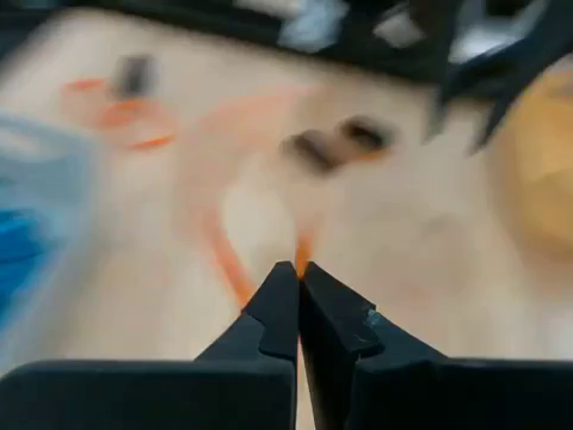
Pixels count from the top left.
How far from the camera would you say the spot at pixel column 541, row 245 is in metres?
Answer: The spot at pixel column 541, row 245 appears at a camera distance of 0.39 m.
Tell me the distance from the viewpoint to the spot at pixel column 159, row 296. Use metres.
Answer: The spot at pixel column 159, row 296 has a depth from the camera of 0.28 m.
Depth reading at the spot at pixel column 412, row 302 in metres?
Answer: The spot at pixel column 412, row 302 has a depth from the camera of 0.32 m.
